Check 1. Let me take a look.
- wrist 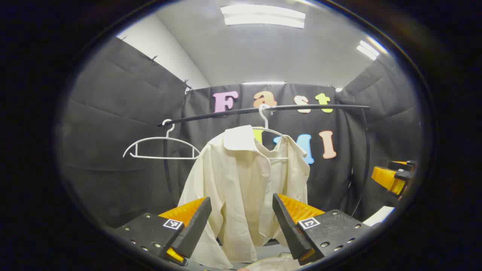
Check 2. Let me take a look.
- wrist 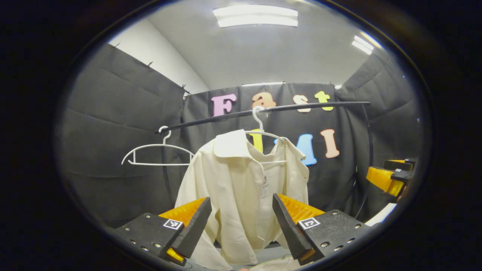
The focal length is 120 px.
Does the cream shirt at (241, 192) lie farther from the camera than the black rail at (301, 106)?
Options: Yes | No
No
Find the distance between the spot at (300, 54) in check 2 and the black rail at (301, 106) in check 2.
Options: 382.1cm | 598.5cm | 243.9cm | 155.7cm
243.9cm
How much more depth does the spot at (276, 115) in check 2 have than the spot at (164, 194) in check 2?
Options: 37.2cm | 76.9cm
37.2cm
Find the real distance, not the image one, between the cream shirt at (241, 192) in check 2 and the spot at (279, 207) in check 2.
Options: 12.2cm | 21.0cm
21.0cm
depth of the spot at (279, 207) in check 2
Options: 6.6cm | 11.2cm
11.2cm
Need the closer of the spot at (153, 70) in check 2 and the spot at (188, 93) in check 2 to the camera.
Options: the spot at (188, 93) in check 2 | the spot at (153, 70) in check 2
the spot at (153, 70) in check 2
